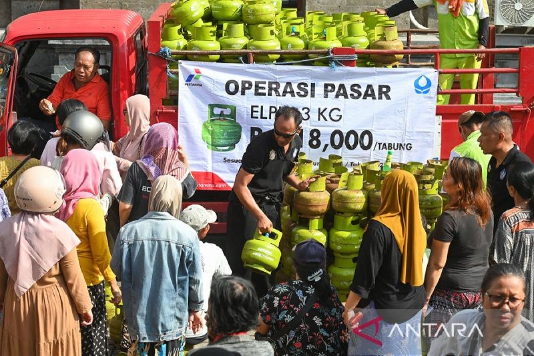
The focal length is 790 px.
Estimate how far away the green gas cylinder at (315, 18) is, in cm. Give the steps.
Endpoints: (305, 14), (325, 14)
Physical size: about 22.2 cm
Size in pixels = 325 - 305 = 20 px
Depth = focal length * physical size / size in pixels = 790 * 22.2 / 20 = 876.9 cm
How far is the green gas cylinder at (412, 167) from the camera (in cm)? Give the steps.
Endpoints: (401, 164), (422, 169)
Physical size: about 19.0 cm
Size in pixels = sqrt((422 - 401)^2 + (169 - 164)^2) = 22 px
Depth = focal length * physical size / size in pixels = 790 * 19.0 / 22 = 682.3 cm
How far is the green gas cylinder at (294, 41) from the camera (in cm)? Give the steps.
Endpoints: (293, 25), (293, 61)
Physical size: about 34.6 cm
Size in pixels = 61 - 25 = 36 px
Depth = focal length * physical size / size in pixels = 790 * 34.6 / 36 = 759.3 cm
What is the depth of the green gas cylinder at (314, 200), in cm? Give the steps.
Endpoints: (316, 178), (316, 217)
Physical size: about 31.5 cm
Size in pixels = 217 - 178 = 39 px
Depth = focal length * physical size / size in pixels = 790 * 31.5 / 39 = 638.1 cm
